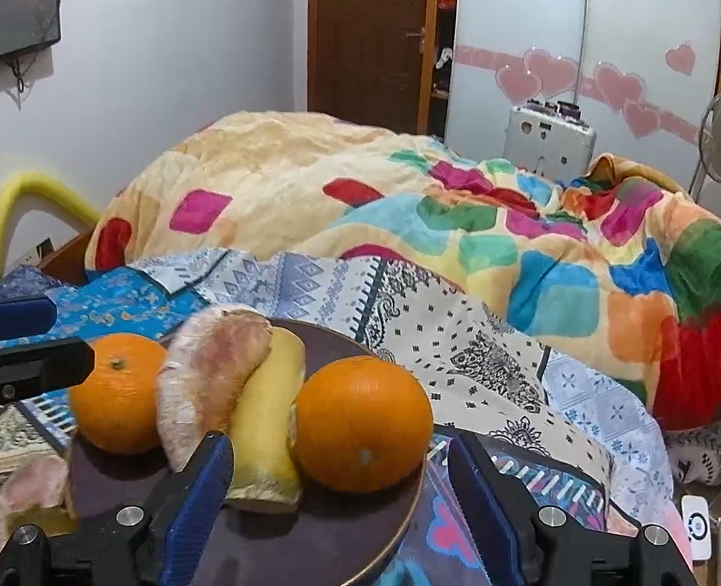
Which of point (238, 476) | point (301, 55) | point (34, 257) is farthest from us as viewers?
point (301, 55)

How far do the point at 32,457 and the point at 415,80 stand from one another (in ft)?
8.467

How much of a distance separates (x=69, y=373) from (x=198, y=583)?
100 millimetres

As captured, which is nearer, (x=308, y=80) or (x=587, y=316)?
(x=587, y=316)

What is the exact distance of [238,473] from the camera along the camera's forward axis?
0.144m

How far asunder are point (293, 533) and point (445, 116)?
2006 millimetres

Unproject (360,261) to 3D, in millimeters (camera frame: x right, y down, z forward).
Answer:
(0, -33, 394)

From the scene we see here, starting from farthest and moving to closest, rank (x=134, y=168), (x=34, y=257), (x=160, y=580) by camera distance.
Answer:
(x=134, y=168)
(x=34, y=257)
(x=160, y=580)

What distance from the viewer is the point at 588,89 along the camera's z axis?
1426mm

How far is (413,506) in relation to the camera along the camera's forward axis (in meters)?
0.150

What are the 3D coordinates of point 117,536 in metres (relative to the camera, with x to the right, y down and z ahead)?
(-0.050, 0.048, 0.056)

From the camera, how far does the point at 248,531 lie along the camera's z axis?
5.82 inches

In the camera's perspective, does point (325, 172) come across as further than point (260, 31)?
No

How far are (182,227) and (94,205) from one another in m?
1.040

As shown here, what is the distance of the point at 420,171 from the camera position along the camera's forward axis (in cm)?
74.2

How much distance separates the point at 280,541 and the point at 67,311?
0.290 m

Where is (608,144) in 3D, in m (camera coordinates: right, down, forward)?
(1.207, -0.766, 1.504)

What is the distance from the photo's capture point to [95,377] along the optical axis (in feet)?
0.501

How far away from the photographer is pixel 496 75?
5.201 feet

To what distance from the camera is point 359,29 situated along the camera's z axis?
2.136 m

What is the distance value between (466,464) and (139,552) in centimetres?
8.5

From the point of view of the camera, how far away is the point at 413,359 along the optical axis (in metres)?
0.332

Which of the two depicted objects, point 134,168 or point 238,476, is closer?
point 238,476
